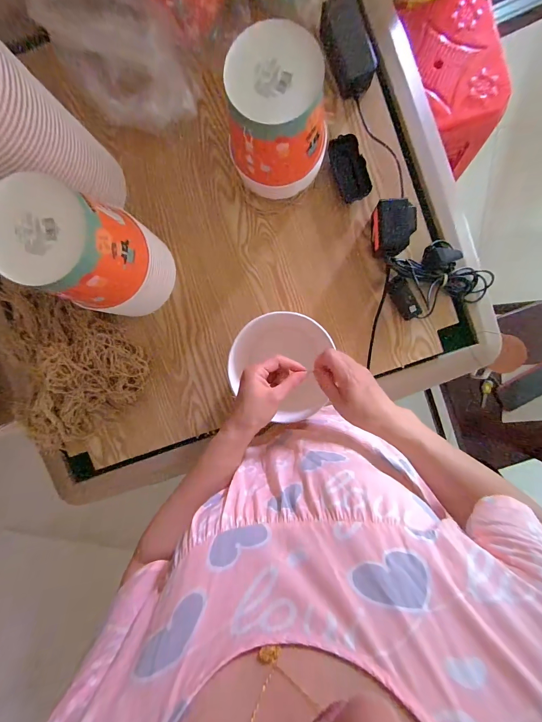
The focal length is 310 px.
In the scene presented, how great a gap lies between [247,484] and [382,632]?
0.193 meters

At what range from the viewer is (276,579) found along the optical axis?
249 mm

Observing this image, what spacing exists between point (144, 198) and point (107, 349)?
29.2 centimetres

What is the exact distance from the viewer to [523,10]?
1279 mm

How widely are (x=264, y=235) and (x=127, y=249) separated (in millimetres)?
253

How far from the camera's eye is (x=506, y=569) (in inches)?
8.84

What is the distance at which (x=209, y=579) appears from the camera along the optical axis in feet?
0.868

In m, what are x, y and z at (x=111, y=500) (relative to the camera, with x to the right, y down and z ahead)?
(-0.339, 0.297, 0.669)

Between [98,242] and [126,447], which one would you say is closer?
[98,242]

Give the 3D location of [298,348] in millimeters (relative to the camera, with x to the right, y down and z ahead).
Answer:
(55, -26, 628)

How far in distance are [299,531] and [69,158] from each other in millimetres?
562

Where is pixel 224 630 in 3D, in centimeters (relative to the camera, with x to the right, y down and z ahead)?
(-3.4, 19.4, 22.8)

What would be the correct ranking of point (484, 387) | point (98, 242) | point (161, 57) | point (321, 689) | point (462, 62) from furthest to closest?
1. point (484, 387)
2. point (462, 62)
3. point (161, 57)
4. point (98, 242)
5. point (321, 689)

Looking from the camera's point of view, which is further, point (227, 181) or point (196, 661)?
point (227, 181)

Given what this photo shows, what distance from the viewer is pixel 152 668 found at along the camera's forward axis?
0.224 m

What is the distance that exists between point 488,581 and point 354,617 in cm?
9.5

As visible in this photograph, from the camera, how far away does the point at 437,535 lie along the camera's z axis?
255mm

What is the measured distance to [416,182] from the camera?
565mm

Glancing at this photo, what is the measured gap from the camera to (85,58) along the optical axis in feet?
1.708

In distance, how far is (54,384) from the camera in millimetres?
566

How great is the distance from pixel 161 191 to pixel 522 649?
717 millimetres

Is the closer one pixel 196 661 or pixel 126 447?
pixel 196 661

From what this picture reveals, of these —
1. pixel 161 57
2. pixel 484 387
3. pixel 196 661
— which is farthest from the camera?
pixel 484 387
